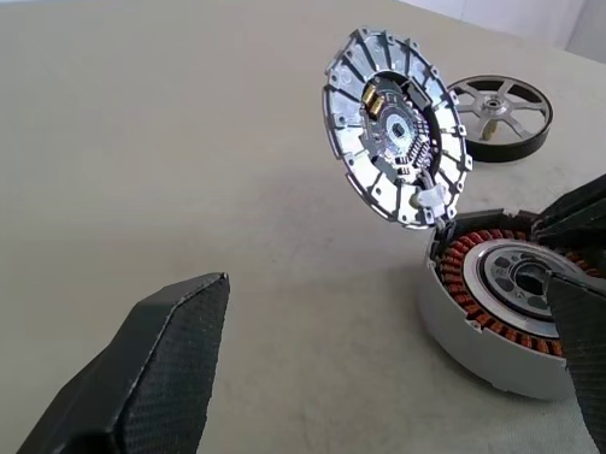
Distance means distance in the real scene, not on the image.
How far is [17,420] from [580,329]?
0.16 m

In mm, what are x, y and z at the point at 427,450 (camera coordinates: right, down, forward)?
(42, 75, 153)

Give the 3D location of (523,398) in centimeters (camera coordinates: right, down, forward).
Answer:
(8.3, 6.5, 17.1)

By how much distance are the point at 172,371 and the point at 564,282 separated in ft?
0.25

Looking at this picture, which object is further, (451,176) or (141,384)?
(451,176)

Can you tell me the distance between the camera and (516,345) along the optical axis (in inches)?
6.22

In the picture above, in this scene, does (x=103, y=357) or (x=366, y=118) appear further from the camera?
(x=366, y=118)

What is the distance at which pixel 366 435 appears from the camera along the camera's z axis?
6.17 inches

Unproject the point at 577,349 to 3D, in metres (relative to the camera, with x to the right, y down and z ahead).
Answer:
(0.052, 0.023, 0.086)

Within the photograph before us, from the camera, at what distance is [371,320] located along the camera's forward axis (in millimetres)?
197

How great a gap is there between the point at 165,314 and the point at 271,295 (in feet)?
0.43

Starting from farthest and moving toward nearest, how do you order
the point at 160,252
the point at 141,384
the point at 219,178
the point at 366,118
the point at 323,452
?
1. the point at 219,178
2. the point at 160,252
3. the point at 366,118
4. the point at 323,452
5. the point at 141,384

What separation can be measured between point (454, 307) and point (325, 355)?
52mm

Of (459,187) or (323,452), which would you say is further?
(459,187)

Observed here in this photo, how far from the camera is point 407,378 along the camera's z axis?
0.18m

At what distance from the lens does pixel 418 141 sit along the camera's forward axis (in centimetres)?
20.3

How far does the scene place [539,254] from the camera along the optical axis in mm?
190

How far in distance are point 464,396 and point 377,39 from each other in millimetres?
141

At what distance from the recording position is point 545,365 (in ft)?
0.51

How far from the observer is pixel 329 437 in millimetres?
155

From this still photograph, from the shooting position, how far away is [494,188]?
29.1 centimetres

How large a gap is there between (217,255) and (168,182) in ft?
0.22

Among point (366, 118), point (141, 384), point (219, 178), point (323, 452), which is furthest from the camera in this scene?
point (219, 178)
